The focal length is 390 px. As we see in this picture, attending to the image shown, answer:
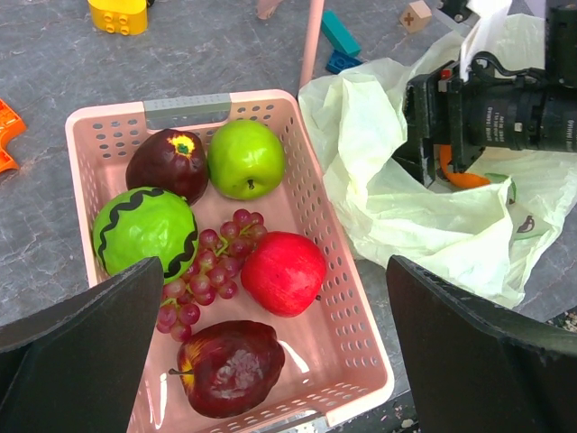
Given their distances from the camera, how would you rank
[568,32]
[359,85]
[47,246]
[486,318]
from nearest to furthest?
[486,318] → [568,32] → [359,85] → [47,246]

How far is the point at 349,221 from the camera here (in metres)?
0.300

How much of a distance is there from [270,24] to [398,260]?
0.481m

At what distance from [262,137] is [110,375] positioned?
0.291 meters

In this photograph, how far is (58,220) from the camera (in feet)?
1.199

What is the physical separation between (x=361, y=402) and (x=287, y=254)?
129 mm

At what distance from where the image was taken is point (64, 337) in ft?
0.258

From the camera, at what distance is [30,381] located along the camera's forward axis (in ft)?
0.222

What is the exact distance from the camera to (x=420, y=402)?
11.5 centimetres

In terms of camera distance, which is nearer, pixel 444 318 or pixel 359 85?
pixel 444 318

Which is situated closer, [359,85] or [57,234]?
[359,85]

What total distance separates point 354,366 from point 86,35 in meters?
0.464

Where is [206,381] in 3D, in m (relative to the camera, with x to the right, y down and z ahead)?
(-0.061, 0.123, 0.290)

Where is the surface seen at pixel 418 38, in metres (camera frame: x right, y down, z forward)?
(0.199, -0.272, 0.599)

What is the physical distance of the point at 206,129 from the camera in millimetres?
385

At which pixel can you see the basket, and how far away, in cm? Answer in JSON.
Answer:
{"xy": [188, 110], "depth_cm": 35.5}

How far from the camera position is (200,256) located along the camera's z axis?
1.132ft

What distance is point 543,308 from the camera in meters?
0.481
